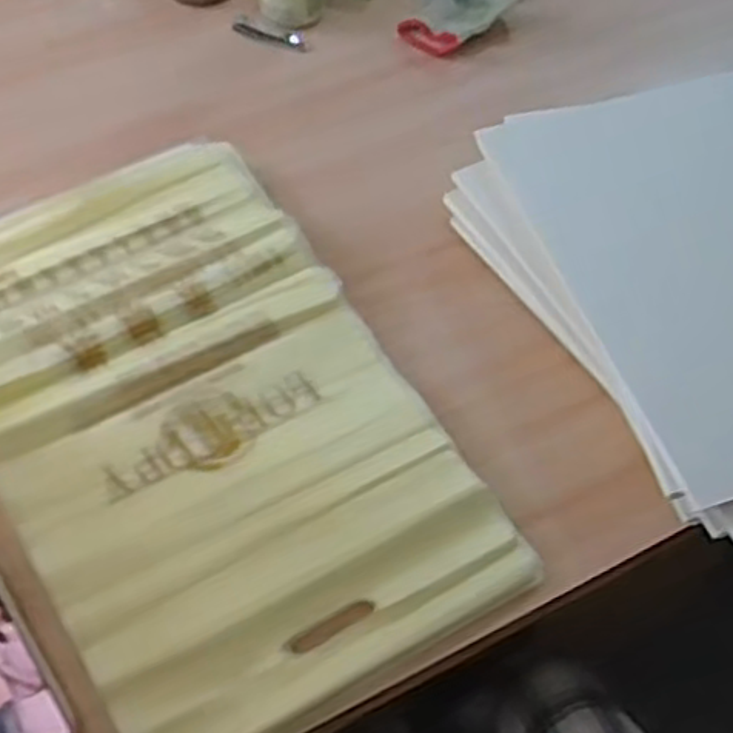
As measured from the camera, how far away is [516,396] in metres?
0.741

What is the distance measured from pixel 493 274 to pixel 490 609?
283 millimetres

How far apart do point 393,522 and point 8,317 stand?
1.072 feet

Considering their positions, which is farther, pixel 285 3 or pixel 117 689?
pixel 285 3

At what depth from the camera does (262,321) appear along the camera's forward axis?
0.732m

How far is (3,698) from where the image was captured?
1.915 ft

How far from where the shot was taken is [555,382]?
743 mm

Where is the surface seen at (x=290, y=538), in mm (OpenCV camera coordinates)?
(-51, 116, 644)

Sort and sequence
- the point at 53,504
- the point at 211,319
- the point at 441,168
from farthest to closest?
the point at 441,168 > the point at 211,319 > the point at 53,504

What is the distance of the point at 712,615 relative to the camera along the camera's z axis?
1621 millimetres

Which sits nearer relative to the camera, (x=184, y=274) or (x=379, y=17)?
(x=184, y=274)

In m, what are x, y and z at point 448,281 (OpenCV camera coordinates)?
(0.068, -0.069, 0.809)

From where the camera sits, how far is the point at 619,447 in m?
0.701

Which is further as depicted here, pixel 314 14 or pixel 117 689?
pixel 314 14

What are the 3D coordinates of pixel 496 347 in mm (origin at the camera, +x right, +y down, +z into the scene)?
(102, -14, 764)

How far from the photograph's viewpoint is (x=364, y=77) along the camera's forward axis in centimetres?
92.9

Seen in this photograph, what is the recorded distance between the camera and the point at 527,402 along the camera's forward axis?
737 mm

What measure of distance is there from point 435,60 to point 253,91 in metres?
0.177

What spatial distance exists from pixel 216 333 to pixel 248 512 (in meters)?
0.148

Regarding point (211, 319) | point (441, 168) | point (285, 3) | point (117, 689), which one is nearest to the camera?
point (117, 689)

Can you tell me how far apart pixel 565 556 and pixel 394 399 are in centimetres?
16.6

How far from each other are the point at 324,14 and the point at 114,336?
430mm

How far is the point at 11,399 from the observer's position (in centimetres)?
68.1
